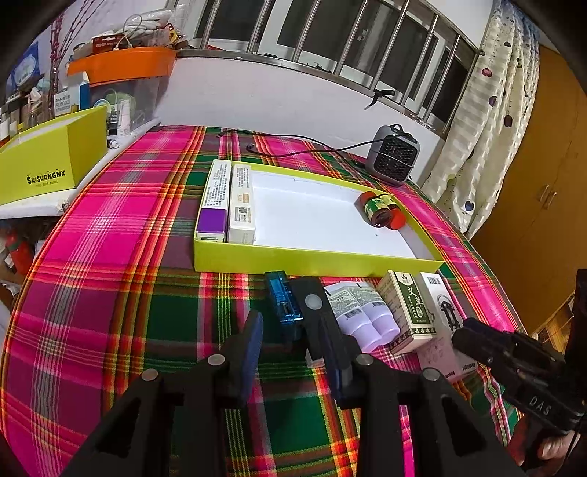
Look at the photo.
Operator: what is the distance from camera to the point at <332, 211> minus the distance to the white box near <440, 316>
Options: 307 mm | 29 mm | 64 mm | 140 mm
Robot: 140 mm
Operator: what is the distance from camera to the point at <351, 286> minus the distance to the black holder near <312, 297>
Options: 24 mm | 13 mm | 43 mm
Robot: 43 mm
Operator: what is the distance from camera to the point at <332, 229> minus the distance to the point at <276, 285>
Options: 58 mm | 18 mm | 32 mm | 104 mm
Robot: 104 mm
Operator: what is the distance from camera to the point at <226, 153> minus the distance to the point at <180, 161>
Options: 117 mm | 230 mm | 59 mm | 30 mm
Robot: 59 mm
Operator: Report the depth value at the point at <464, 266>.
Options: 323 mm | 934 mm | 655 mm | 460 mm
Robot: 323 mm
